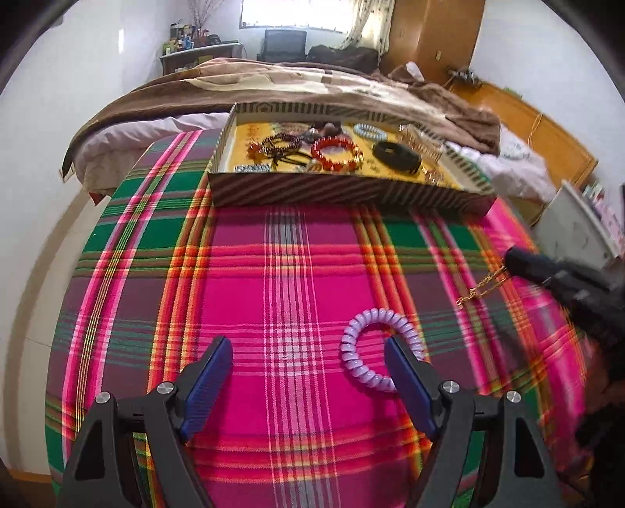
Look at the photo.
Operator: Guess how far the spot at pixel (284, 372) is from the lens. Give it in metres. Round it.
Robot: 0.12 metres
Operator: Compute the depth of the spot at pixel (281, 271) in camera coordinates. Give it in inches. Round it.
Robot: 6 inches
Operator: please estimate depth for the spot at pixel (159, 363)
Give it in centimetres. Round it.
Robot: 11 centimetres
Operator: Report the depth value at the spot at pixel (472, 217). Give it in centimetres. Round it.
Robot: 24 centimetres
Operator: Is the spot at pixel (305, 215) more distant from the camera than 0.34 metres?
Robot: nope
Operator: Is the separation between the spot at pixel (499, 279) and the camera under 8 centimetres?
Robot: nope
